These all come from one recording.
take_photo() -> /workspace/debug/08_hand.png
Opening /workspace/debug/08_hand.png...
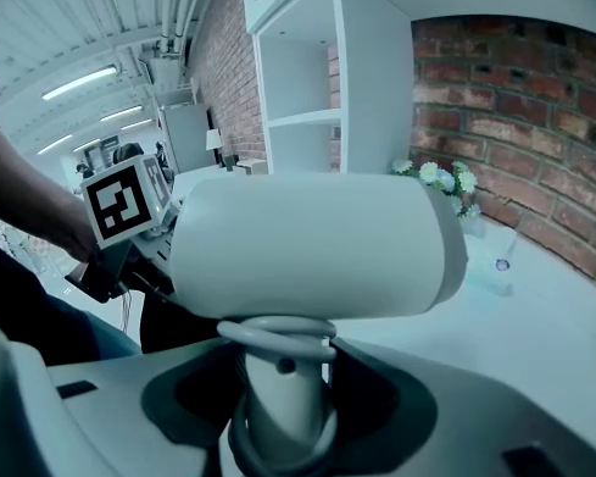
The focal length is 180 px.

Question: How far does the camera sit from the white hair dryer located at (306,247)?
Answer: Estimated at 62 millimeters.

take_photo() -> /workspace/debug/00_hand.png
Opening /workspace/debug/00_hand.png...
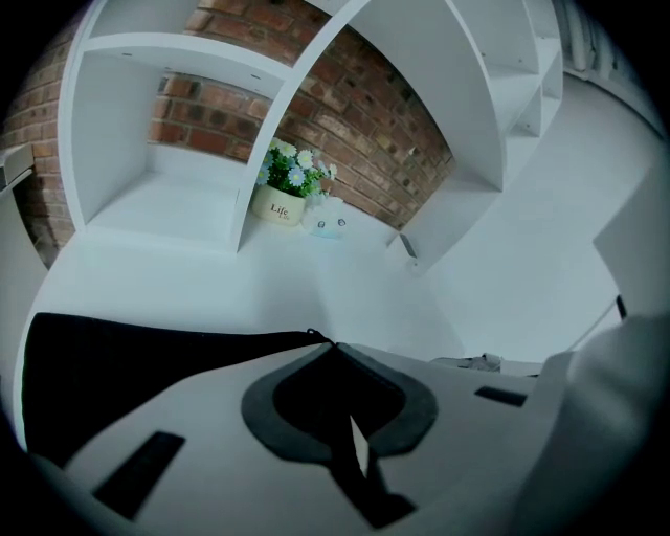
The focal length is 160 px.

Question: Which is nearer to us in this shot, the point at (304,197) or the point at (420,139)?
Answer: The point at (304,197), by the look of it.

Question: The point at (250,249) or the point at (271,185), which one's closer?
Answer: Closer: the point at (250,249)

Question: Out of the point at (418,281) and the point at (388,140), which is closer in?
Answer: It looks like the point at (388,140) is nearer.

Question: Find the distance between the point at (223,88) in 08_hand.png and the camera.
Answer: It's about 1350 millimeters away.

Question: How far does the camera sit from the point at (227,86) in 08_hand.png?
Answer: That's 1268 millimeters.

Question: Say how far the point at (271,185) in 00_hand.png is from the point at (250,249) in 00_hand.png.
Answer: Straight line: 151 millimeters.

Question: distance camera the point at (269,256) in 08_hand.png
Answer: I'd say 62 millimeters.

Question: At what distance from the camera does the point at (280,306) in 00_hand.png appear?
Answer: 222 millimeters or so.

